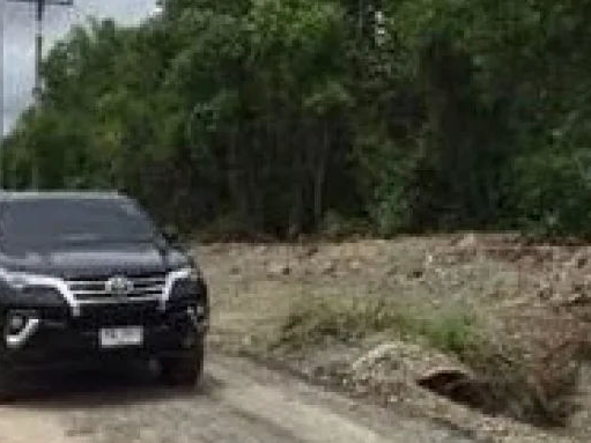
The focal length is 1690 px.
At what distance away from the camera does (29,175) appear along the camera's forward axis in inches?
2952

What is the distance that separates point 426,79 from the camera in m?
33.6

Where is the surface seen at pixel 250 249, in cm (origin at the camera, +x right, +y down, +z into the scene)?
(-106, 65, 3974)

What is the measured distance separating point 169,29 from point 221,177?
182 inches

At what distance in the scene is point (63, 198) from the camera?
16315 mm

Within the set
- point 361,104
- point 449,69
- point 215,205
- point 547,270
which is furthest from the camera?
point 215,205

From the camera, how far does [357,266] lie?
92.5 feet

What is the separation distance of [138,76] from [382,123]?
613 inches

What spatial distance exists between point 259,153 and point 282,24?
677 cm

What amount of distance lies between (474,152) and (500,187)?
1.18 m

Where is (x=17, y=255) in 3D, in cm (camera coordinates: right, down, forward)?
(-245, 29, 1507)

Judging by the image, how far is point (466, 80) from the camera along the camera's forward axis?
33.4 m

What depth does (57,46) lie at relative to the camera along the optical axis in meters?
76.7

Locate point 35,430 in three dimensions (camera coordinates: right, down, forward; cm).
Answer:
(-195, 157, 1283)

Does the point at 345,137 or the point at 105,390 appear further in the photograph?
the point at 345,137

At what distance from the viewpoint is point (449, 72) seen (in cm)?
3331

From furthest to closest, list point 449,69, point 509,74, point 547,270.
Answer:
point 449,69 → point 509,74 → point 547,270

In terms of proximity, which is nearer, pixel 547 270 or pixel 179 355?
pixel 179 355

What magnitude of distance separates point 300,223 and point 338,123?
3.83 metres

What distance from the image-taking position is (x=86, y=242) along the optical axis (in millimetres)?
15457

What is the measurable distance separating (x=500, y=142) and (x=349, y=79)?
257 inches

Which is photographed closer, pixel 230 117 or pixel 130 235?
pixel 130 235

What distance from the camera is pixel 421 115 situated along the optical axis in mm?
38925
